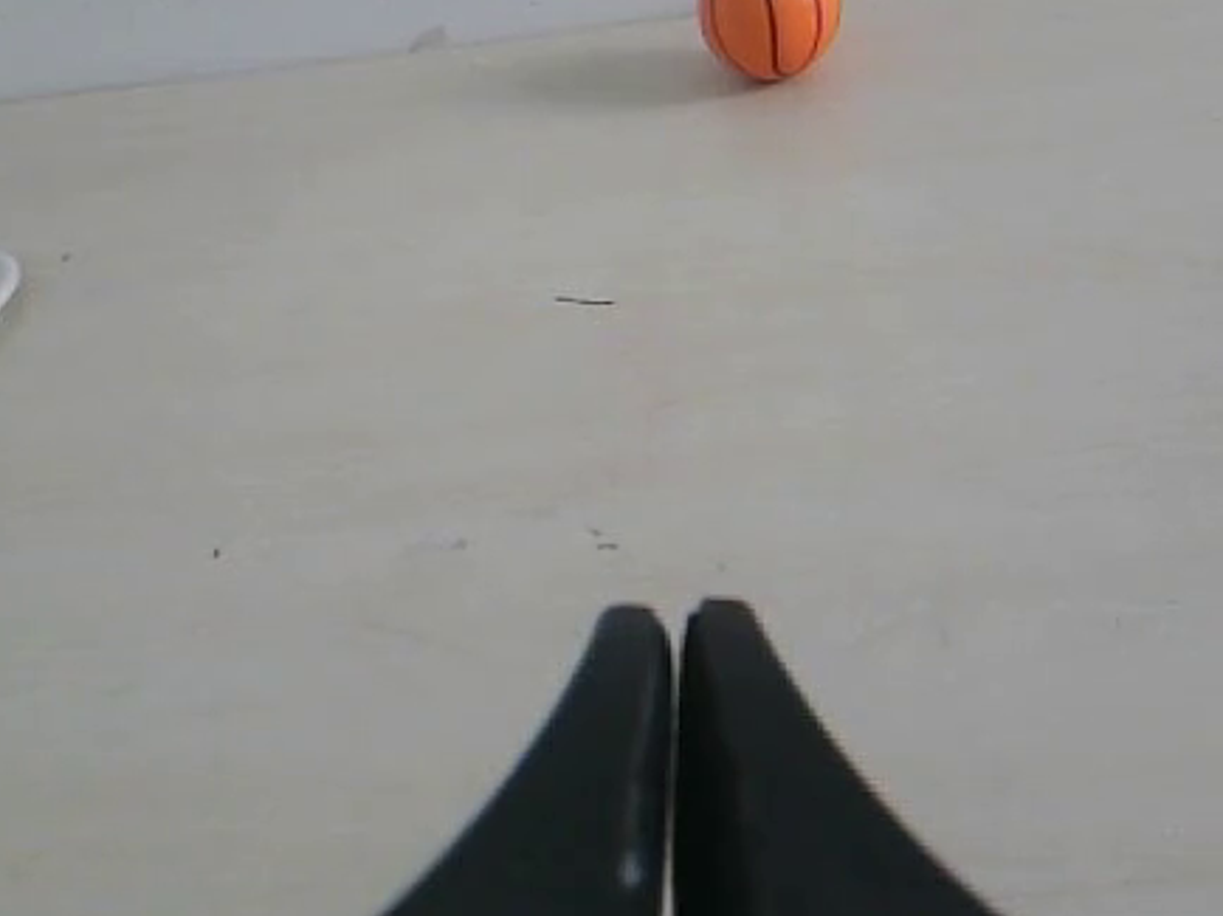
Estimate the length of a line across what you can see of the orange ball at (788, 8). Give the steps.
Actual size ≈ 5.7 cm
Opposite edges: (700, 8), (838, 8)
Size in pixels = 838 - 700 = 138 px
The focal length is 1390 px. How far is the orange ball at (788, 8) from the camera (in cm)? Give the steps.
Distance = focal length · actual size / size in pixels = 1390 · 5.7 / 138 = 57.4 cm
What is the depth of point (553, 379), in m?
0.439
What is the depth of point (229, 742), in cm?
33.9
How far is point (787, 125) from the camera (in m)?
0.558
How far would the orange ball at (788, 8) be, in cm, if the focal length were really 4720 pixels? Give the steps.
Distance = focal length · actual size / size in pixels = 4720 · 5.7 / 138 = 195.0 cm
